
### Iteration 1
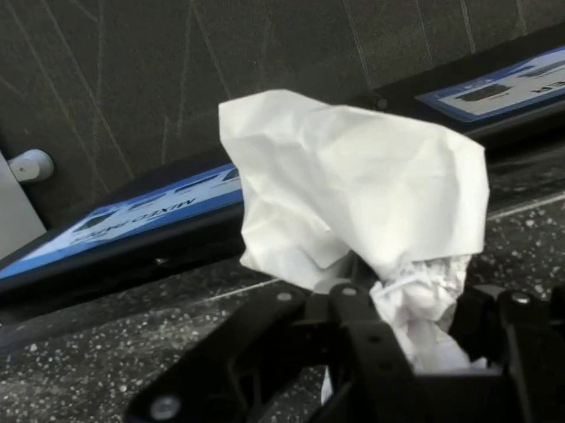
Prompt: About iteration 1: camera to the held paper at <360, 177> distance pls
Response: 14.1 cm.

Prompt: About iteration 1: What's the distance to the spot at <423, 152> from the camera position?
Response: 13.9 cm.


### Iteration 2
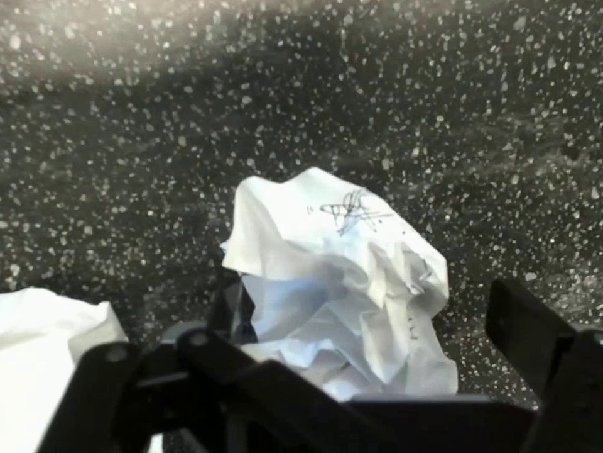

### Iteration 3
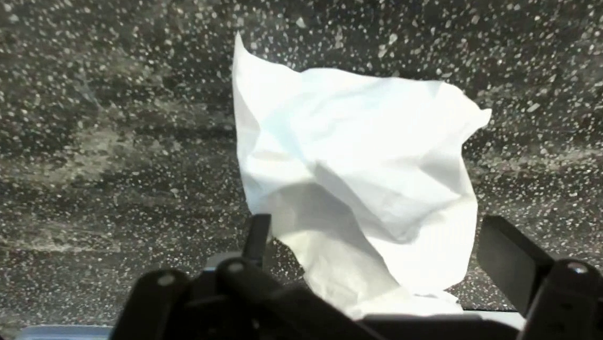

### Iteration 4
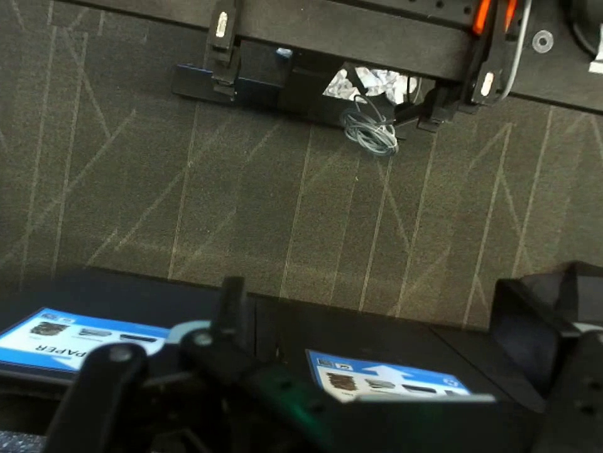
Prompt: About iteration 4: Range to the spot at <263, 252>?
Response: 127.2 cm.

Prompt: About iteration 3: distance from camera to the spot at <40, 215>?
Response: 24.1 cm.

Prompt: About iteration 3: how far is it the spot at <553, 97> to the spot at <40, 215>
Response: 29.2 cm.

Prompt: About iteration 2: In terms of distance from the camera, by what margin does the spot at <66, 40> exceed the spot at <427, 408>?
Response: 6.1 cm.

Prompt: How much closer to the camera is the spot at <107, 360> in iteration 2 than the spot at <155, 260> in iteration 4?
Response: 114.7 cm.

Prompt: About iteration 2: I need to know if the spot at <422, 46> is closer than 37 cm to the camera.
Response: Yes.

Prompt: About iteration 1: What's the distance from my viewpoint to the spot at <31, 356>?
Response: 20.3 cm.

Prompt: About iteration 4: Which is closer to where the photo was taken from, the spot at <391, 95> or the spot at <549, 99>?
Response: The spot at <549, 99>.

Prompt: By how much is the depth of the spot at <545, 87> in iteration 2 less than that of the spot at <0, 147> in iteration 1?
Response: 94.4 cm.

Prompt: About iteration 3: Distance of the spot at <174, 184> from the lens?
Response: 22.2 cm.

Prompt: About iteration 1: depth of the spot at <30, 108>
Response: 107.8 cm.

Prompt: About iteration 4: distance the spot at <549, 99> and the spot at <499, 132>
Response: 91.1 cm.

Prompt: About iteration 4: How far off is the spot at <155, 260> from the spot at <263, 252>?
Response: 29.7 cm.

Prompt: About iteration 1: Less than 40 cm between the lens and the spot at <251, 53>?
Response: No.

